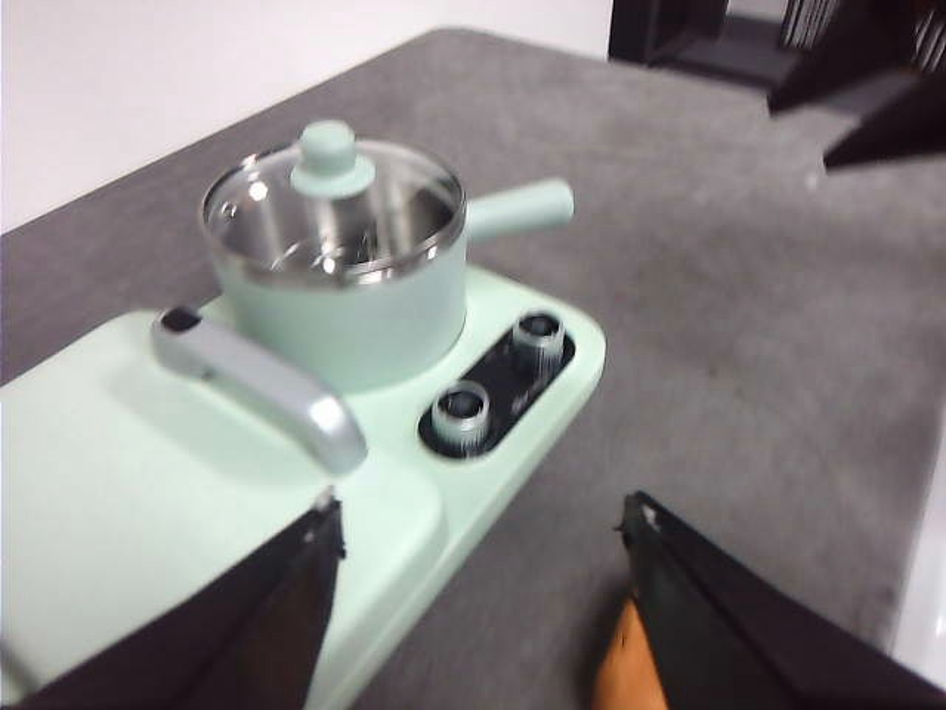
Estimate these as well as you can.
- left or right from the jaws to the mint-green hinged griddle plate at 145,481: left
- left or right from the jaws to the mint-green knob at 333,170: left
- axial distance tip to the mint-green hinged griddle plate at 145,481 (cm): 18.0
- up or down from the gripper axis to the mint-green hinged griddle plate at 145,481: down
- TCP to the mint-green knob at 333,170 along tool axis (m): 0.288
